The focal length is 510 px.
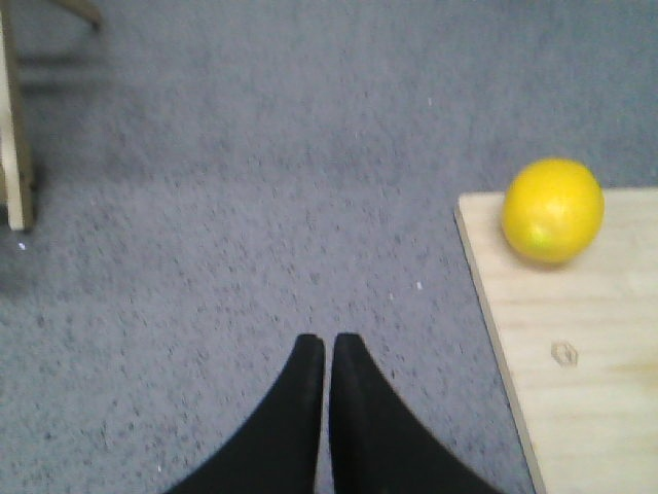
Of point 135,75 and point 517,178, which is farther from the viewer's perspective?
point 135,75

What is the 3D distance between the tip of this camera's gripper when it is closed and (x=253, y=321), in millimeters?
256

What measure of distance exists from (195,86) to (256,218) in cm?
18.8

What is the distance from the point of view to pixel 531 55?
583mm

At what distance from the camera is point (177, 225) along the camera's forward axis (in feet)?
1.361

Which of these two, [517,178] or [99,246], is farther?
[99,246]

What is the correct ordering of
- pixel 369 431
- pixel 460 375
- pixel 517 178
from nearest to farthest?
1. pixel 369 431
2. pixel 460 375
3. pixel 517 178

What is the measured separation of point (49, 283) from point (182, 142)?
0.169 meters

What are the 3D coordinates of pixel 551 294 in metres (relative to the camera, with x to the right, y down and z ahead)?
(0.159, 0.049, 0.367)

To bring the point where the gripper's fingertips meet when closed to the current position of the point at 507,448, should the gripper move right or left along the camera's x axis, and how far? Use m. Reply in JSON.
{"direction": "right", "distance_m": 0.111}

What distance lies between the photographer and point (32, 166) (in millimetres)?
449

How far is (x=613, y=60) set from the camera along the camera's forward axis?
1.916 feet

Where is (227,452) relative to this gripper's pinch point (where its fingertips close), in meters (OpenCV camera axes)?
(-0.014, -0.002, -0.046)

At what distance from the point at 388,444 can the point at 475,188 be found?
40.4cm

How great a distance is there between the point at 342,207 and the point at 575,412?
0.225 meters

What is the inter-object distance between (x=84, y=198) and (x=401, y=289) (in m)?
0.274

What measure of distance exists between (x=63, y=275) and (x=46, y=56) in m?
0.290

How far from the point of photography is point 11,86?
1.258ft

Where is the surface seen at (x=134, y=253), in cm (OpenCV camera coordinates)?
(-15.2, 2.1, 39.6)

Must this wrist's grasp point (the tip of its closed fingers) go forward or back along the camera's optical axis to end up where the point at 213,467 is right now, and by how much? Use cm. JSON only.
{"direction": "back", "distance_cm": 5.0}

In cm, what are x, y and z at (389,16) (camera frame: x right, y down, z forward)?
(7.2, -25.4, 62.0)

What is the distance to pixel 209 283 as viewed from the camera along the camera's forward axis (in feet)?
1.253

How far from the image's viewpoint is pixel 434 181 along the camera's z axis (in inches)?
17.96

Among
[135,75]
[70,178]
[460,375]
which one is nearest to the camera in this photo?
[460,375]

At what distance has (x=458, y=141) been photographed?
0.490 metres

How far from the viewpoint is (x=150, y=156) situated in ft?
1.516
